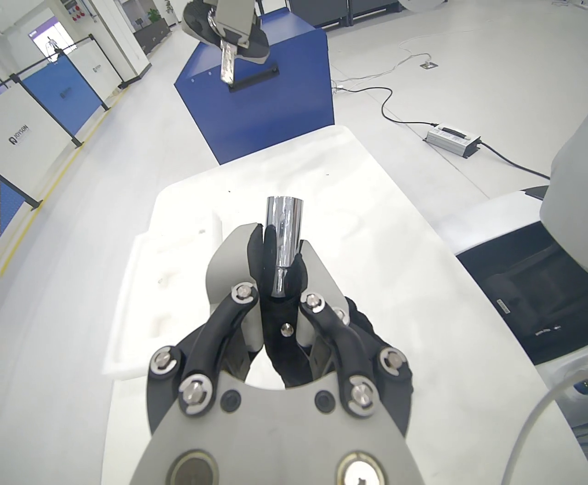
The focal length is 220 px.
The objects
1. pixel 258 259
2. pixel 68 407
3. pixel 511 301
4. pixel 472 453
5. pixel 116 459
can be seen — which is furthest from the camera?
pixel 68 407

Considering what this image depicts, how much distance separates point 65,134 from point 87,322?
3.675 meters

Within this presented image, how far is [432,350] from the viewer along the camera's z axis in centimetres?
26.9

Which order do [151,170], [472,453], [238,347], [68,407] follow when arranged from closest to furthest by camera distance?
1. [238,347]
2. [472,453]
3. [68,407]
4. [151,170]

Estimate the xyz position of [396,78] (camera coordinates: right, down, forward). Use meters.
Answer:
(1.053, -1.536, 1.916)

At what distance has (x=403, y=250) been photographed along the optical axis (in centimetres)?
35.8

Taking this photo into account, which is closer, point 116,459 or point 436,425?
point 436,425

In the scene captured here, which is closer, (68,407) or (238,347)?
(238,347)

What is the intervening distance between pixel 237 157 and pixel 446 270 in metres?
0.664

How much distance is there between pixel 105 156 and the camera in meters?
2.672

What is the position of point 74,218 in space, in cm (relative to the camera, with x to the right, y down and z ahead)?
(-199.3, -26.2, 200.2)

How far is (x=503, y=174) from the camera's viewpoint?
42.22 inches

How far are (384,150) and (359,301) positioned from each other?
4.647 feet

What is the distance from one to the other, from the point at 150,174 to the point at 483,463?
2.525m

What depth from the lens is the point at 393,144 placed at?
1428 mm

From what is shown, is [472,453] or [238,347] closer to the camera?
[238,347]

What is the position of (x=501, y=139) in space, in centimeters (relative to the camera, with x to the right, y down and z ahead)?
(132.0, -64.1, 121.3)

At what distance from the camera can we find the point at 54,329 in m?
1.285

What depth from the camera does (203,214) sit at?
49.1 centimetres

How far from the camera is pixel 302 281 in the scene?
100mm

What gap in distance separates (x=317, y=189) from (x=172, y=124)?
2892mm

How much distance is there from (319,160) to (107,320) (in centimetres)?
142.2

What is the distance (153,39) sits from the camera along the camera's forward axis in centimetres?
499.4
